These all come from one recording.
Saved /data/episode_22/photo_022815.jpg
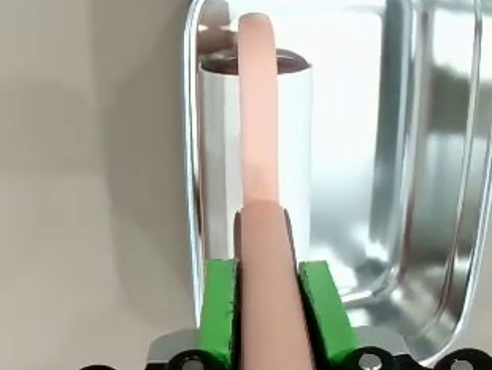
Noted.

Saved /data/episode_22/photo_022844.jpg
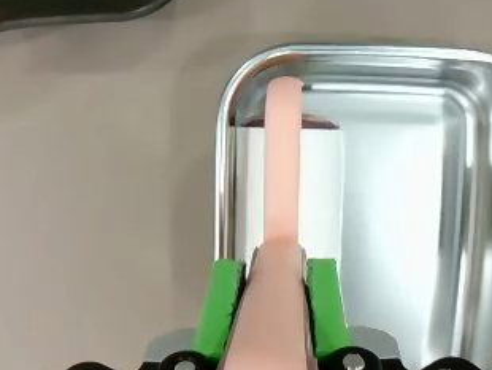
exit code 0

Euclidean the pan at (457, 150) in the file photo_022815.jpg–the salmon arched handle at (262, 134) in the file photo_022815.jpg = 0.112 metres
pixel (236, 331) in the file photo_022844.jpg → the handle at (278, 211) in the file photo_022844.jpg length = 0.054 metres
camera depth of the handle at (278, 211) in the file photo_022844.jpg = 0.173 metres
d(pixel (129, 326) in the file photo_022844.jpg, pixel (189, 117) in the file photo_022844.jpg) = 0.109 metres
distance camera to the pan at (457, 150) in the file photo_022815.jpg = 0.245 metres
